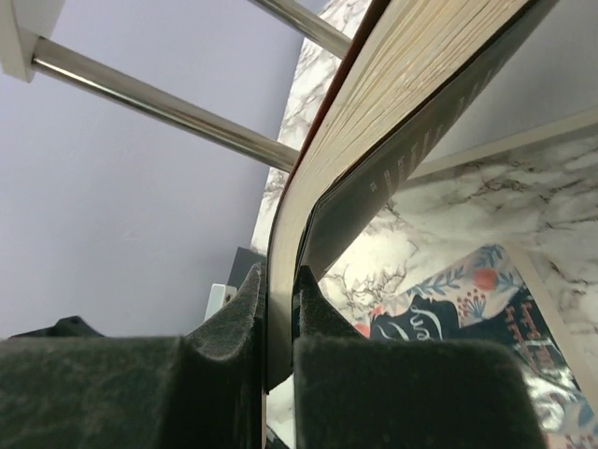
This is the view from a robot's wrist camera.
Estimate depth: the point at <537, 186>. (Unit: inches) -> Looks like 10.6 inches.
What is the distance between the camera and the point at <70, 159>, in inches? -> The point at <70, 159> sits about 23.0 inches away.
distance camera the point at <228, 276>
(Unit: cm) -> Maybe 71.8 centimeters.
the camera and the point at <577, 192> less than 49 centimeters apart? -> Yes
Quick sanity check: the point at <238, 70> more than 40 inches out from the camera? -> No
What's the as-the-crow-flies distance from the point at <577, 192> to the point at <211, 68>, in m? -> I'd say 0.643 meters.
